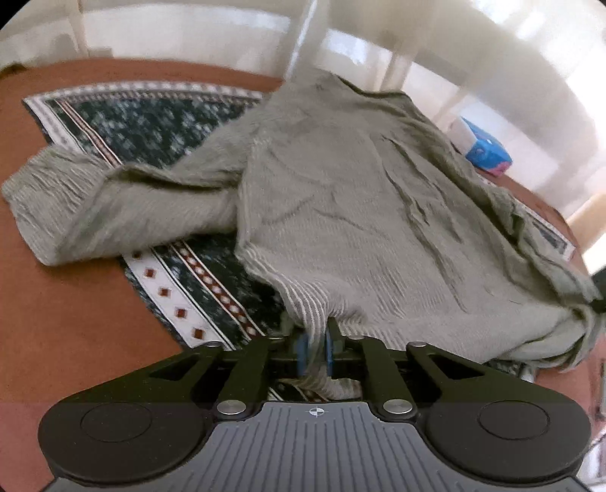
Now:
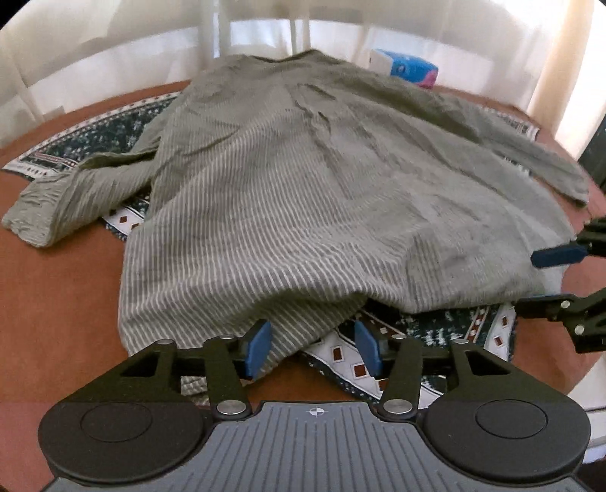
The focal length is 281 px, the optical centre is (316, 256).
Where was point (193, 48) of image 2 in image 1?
[278, 40]
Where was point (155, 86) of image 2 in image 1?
[219, 66]
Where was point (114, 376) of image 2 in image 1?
on the gripper
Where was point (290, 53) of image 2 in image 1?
[377, 87]
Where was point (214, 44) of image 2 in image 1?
[303, 46]
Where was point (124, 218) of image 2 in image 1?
[151, 272]
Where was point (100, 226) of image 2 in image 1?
[119, 268]
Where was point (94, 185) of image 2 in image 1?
[123, 214]
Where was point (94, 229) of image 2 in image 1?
[111, 269]
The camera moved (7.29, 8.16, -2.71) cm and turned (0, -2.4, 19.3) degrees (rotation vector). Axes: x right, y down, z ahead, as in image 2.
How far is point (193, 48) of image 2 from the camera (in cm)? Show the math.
Match in image 1: (278, 40)
Lens distortion: too large to triangulate
Depth: about 37.5 cm
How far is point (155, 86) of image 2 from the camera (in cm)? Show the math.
Match in image 1: (219, 66)
Lens distortion: too large to triangulate
Depth: about 40.2 cm
